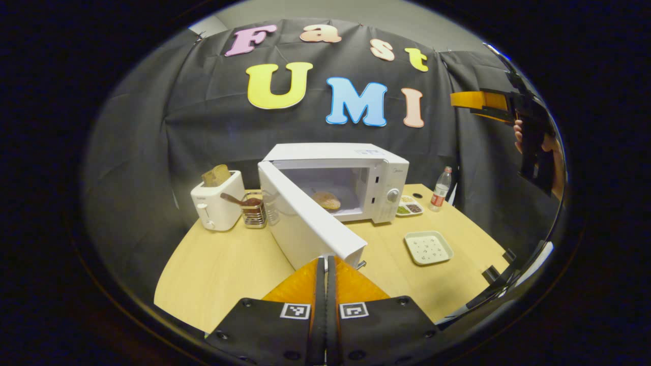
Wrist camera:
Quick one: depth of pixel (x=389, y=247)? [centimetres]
45.3 cm.

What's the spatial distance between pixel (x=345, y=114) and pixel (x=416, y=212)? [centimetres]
63.7 cm.

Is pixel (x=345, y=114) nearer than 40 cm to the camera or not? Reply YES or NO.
NO.

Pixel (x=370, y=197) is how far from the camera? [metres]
0.531 m.

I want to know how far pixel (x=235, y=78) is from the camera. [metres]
0.540 m.

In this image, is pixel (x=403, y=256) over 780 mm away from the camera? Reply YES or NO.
NO.

